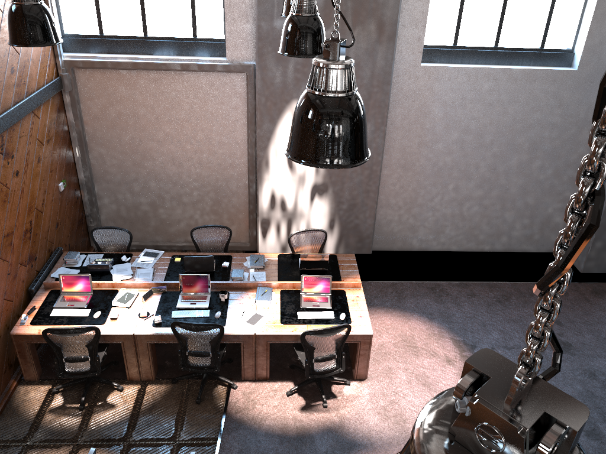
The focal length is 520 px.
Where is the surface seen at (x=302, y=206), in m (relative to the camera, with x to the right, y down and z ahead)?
(0.00, -0.32, 8.29)

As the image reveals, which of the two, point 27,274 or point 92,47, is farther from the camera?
point 92,47

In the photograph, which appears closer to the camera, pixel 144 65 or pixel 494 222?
pixel 144 65

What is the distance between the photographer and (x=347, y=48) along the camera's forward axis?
713 cm

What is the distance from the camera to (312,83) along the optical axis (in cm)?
250

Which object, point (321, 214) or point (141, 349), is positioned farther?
point (321, 214)

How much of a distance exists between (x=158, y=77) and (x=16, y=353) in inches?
161

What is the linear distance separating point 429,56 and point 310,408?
522 cm

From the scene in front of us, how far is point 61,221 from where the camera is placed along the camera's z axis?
7.54 metres

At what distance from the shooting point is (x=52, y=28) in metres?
4.59

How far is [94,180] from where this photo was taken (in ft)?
27.1

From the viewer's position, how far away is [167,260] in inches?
286

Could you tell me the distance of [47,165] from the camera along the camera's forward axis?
7.06 metres

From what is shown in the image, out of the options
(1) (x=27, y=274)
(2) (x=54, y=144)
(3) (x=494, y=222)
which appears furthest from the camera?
(3) (x=494, y=222)

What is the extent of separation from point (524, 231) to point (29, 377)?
7.81 metres

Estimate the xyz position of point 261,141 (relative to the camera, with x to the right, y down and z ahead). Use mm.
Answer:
(-614, -1259, 7729)

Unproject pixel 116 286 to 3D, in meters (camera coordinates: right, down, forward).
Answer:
(-2.37, 0.75, 6.66)

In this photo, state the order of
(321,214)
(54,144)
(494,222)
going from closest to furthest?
1. (54,144)
2. (321,214)
3. (494,222)

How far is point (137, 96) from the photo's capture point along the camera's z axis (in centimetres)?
766

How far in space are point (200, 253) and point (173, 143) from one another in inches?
72.2

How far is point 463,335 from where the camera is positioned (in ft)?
23.8

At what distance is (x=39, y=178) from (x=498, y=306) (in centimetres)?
668

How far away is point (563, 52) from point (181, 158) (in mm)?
5964
